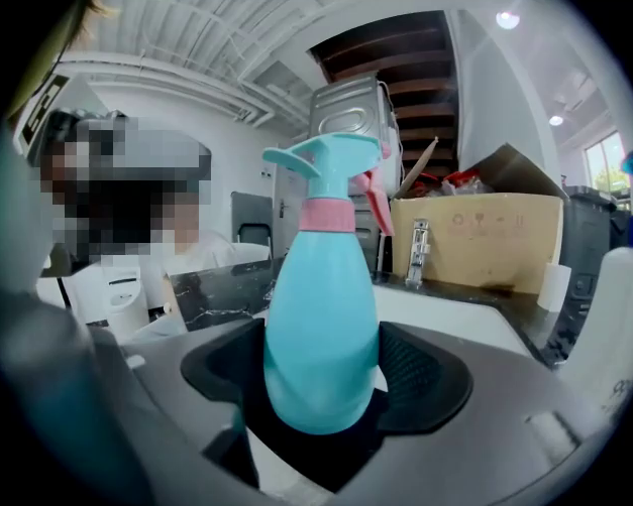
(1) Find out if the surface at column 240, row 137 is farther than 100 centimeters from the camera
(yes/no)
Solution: yes
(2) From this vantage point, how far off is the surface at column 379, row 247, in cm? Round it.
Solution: 72 centimeters
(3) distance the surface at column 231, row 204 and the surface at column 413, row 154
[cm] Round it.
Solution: 235 centimeters
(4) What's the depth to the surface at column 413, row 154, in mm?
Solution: 1486 millimeters
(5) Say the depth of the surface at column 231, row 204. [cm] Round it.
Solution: 173 centimeters
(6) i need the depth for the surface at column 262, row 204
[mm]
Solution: 2067 millimeters
